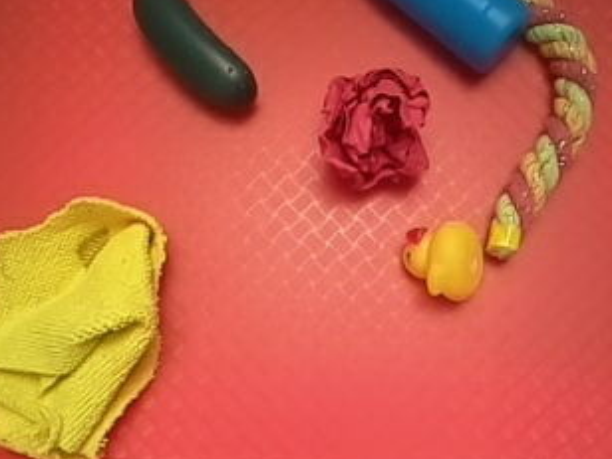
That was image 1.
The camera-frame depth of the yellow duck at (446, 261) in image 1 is 260 millimetres.
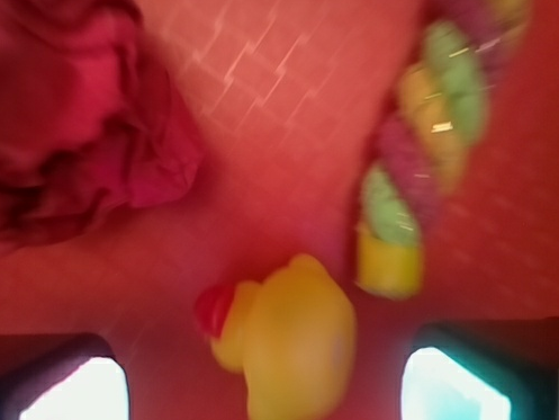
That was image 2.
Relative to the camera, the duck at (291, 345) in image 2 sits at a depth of 64 millimetres.
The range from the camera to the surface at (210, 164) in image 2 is 82 millimetres.
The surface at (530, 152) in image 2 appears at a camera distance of 91 millimetres.
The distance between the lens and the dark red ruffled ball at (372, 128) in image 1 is 257 millimetres.
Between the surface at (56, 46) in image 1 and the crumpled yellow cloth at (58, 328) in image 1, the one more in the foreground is the crumpled yellow cloth at (58, 328) in image 1.
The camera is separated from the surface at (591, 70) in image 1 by 284 millimetres.
